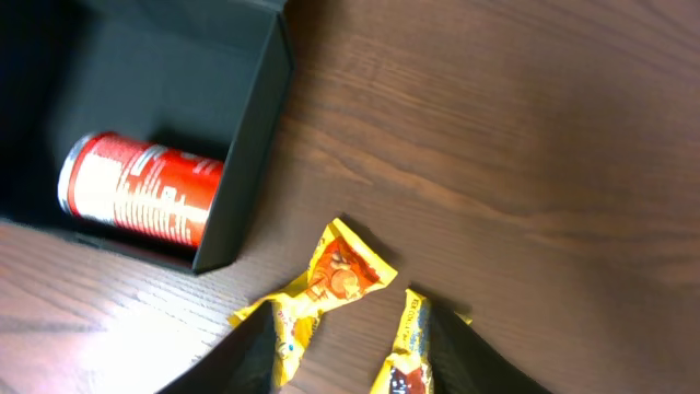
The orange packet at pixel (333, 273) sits 259 mm from the camera.
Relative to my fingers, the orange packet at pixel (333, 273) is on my left.
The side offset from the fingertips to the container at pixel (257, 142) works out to 69 mm to the left.
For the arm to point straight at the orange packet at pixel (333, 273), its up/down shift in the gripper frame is 88 mm down.
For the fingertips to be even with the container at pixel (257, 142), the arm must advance 188 mm.
